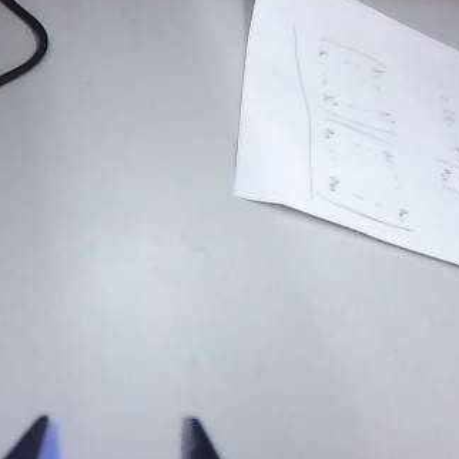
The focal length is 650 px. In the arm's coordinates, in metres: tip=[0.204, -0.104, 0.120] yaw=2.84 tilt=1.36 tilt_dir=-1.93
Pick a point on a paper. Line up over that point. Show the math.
Paper: at (426, 153)
Spot straight below the gripper: below the picture
Gap right in the picture ≈ 0.176 m
Gap up in the picture ≈ 0.231 m
Picture right, in the arm's axes = (cos(yaw), sin(yaw)) = (cos(2.84), sin(2.84)) = (-0.955, 0.297)
Picture up, in the arm's axes = (-sin(yaw), cos(yaw)) = (-0.297, -0.955)
Move = gap right × picture right + gap up × picture up = 0.176 × (-0.955, 0.297) + 0.231 × (-0.297, -0.955) = (-0.237, -0.168) m
Target = tip + move = (0.204, -0.104) + (-0.237, -0.168) = (-0.033, -0.272) m
Distance to move = √((-0.237)² + (-0.168)²) = 0.291 m
Lined up before moving (within 0.02 m)? 0.291 ≥ 0.02, so no
